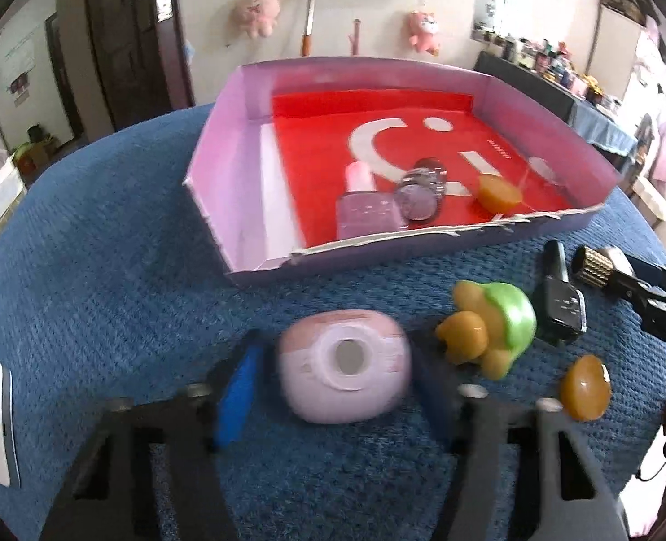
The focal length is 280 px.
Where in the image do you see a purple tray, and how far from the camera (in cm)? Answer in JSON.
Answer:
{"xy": [250, 257], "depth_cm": 15.2}

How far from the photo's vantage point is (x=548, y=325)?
113mm

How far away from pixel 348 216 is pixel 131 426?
127 millimetres

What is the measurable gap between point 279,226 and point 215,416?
122mm

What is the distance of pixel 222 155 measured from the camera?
5.40 inches

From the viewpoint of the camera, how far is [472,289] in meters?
0.11

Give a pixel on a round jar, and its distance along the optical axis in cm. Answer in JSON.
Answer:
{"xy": [418, 189], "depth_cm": 14.9}

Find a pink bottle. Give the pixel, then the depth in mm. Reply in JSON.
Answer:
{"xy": [365, 205], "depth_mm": 141}

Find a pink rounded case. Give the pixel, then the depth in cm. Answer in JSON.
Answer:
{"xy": [344, 364], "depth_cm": 9.5}

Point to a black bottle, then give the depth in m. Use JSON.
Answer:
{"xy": [560, 297], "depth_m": 0.116}

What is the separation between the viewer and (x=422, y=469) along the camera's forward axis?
0.290 ft

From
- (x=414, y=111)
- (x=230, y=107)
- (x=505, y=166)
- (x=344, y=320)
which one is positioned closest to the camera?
(x=344, y=320)

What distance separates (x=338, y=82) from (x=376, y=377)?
28.2cm

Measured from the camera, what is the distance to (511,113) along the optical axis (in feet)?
0.79

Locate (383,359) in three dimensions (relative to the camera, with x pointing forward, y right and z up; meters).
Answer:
(0.096, 0.019, -0.032)

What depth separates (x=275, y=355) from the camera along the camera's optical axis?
4.68 inches

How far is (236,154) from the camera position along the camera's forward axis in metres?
0.19

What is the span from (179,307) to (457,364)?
5.50 inches

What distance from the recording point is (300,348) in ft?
0.33

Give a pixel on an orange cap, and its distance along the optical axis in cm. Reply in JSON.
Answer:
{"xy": [499, 193], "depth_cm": 16.9}

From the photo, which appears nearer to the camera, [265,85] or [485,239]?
[485,239]

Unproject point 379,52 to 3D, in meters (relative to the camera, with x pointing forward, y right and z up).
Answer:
(0.989, 0.217, 1.019)

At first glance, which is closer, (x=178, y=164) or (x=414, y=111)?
(x=178, y=164)
